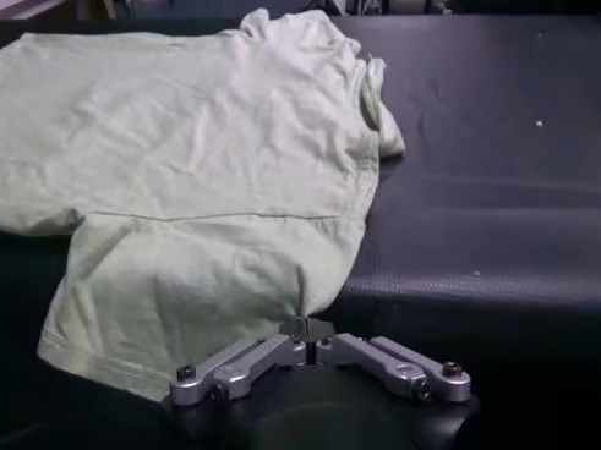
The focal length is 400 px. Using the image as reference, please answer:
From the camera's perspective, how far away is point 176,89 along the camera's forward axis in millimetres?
457

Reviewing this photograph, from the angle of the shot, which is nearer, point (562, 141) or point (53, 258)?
point (53, 258)

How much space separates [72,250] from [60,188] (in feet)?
0.278

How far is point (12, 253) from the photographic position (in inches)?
10.92

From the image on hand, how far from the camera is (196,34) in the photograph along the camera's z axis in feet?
2.033

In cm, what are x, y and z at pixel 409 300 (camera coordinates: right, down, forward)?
(6.6, 4.5, 24.5)

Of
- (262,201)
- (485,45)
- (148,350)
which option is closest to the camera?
(148,350)

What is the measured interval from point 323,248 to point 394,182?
9.8cm

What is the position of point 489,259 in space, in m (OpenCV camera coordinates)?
(0.121, 0.022, 0.262)

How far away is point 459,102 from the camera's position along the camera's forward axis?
42.9 cm

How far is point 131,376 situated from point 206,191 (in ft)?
0.471

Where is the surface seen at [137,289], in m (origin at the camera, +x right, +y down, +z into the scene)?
(-0.100, 0.039, 0.244)

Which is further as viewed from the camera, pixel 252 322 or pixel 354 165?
pixel 354 165

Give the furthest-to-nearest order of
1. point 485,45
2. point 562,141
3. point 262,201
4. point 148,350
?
point 485,45 > point 562,141 > point 262,201 > point 148,350

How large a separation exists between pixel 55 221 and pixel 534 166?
37.8cm

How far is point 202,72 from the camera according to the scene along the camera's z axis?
1.618ft

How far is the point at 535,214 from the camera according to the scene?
0.963 feet

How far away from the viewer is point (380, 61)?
45.6cm

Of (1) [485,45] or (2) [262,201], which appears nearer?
(2) [262,201]

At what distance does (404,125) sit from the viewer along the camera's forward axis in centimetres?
39.5

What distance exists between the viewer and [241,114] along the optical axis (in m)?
0.403

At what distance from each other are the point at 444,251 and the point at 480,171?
0.340 feet

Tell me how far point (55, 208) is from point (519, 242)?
334 millimetres
